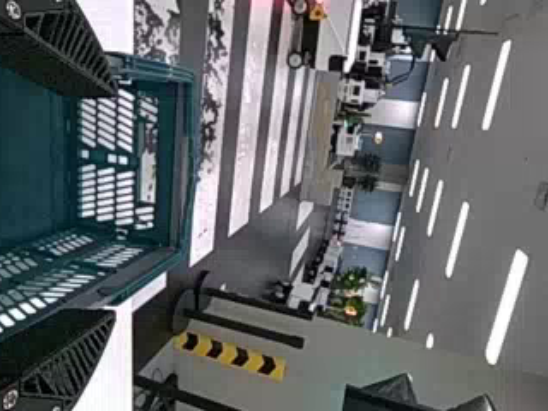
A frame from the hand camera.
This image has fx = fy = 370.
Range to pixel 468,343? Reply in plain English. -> By my estimate, pixel 468,343 is 474 centimetres from the camera.
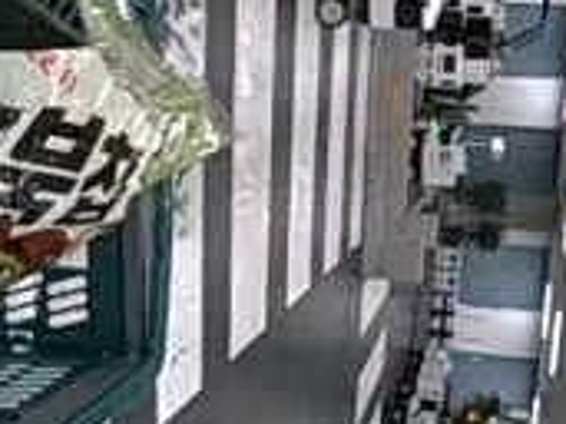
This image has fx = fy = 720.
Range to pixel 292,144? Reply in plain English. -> By my estimate, pixel 292,144 is 402 centimetres from the camera.
